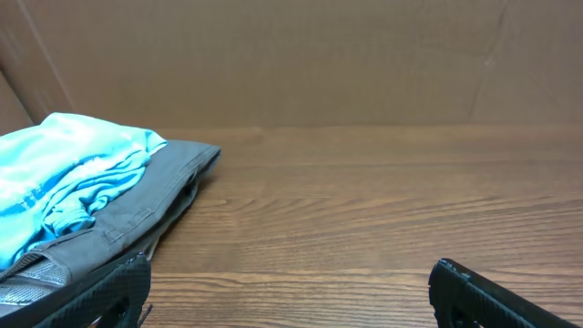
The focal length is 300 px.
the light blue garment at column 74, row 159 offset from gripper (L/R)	230 mm to the left
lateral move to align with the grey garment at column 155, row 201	143 mm to the left
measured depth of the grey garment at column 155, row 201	307 mm
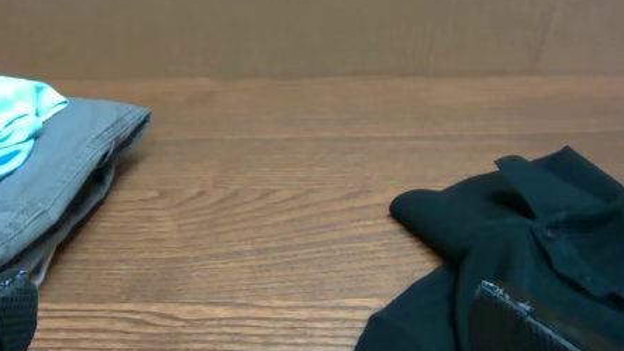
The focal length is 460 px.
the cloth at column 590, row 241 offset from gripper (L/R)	235 mm to the right
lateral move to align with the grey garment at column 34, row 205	145 mm to the left
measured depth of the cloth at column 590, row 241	318 mm
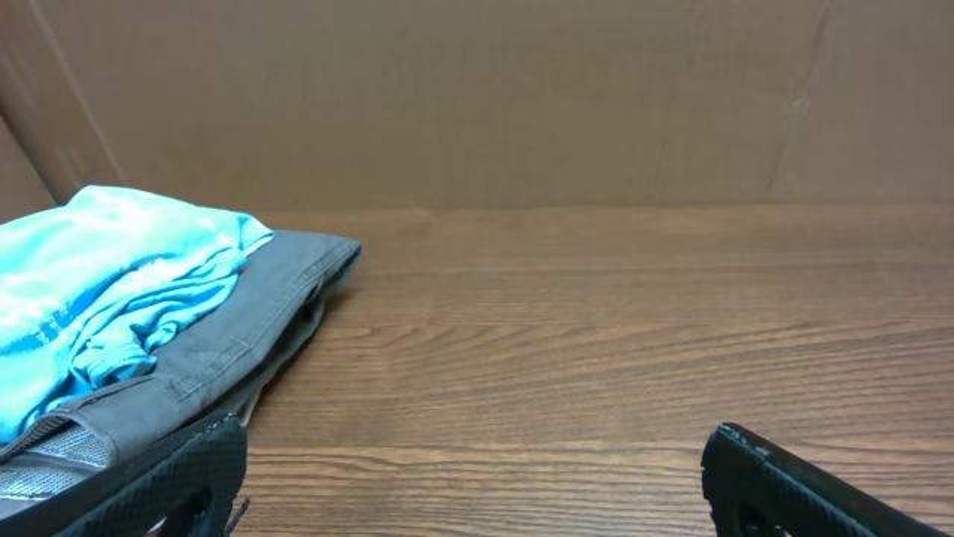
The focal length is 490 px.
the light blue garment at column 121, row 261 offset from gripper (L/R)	231 mm to the left
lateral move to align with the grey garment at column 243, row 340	146 mm to the left
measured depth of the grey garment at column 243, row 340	299 mm
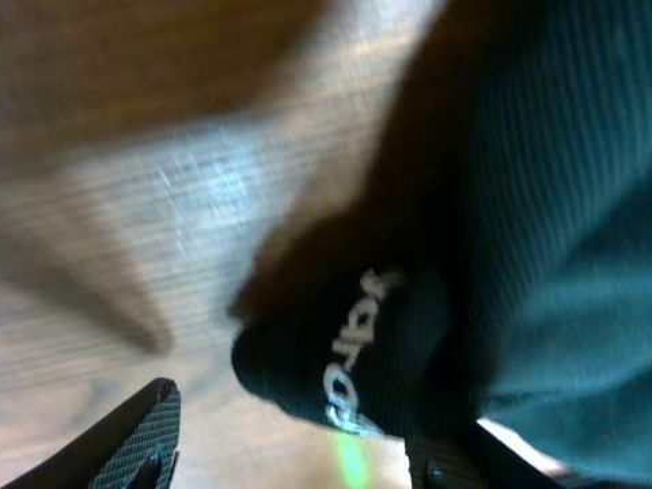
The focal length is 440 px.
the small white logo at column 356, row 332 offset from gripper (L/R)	11 mm to the right
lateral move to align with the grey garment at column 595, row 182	38 mm to the right
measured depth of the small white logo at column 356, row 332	76 mm
